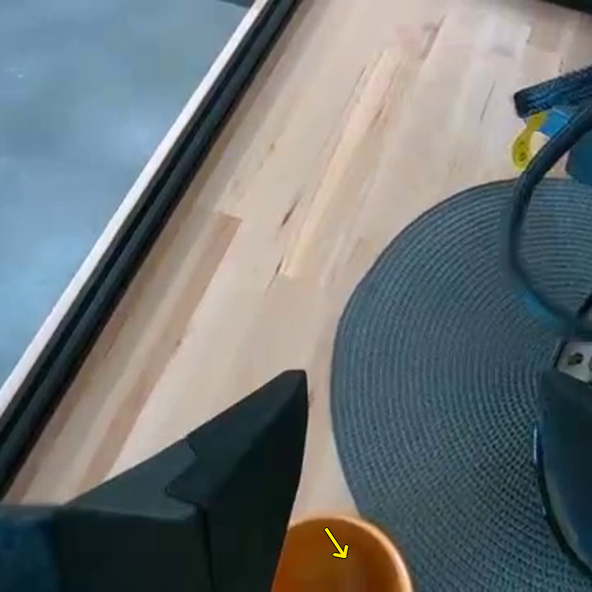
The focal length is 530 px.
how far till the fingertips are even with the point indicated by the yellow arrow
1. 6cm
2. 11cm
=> 2.
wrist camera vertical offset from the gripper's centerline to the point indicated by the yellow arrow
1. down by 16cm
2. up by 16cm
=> 1.
